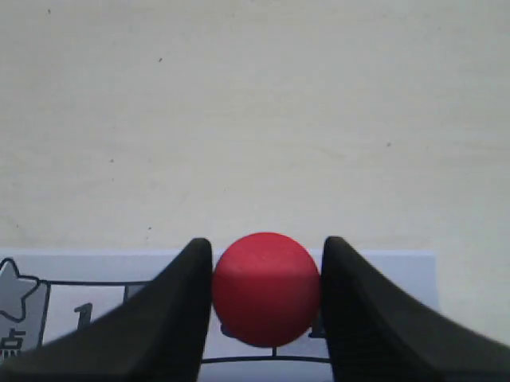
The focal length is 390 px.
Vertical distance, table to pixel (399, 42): 0 mm
